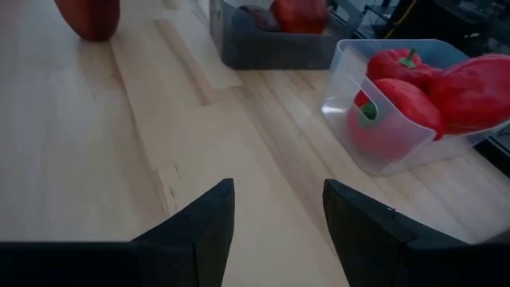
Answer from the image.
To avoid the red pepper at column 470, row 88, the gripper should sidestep left.
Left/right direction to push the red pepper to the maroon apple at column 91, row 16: left.
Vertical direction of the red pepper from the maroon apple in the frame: down
